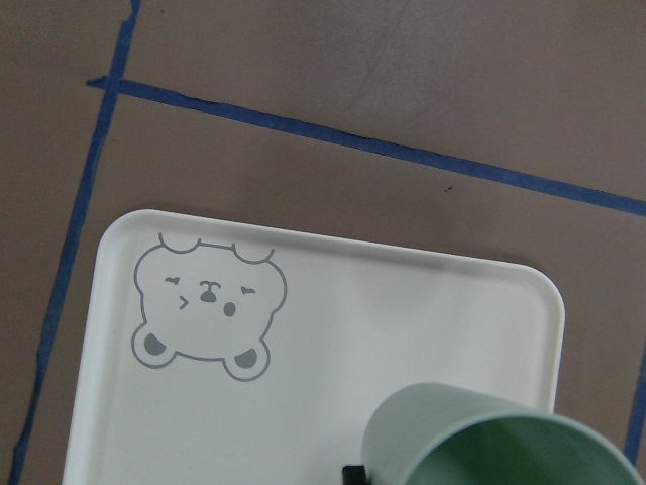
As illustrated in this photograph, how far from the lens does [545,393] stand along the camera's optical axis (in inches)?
12.37

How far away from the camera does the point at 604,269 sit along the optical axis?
32.0 centimetres

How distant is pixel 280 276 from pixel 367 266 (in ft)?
0.197

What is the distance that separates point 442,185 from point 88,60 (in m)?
0.259

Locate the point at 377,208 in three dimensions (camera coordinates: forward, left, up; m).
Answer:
(0.320, -0.036, 0.022)

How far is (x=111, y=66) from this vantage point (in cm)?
32.2

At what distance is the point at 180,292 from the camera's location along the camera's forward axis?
0.315m

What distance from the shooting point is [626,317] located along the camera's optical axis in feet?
1.047

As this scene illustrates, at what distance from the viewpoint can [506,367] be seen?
0.316 m

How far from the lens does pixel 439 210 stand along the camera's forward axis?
1.052 ft

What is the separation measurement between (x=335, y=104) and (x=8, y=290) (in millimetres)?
257

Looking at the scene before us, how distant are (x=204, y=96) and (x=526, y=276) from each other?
25.1 centimetres

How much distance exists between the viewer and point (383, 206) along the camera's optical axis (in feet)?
1.051

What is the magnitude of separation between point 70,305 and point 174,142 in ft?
0.430

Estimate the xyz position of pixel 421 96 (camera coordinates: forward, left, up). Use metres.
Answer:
(0.323, -0.067, 0.100)

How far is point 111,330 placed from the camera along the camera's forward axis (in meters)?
0.311

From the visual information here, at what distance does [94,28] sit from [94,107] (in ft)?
0.181

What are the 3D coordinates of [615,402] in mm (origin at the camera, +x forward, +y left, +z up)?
(317, -199, -110)
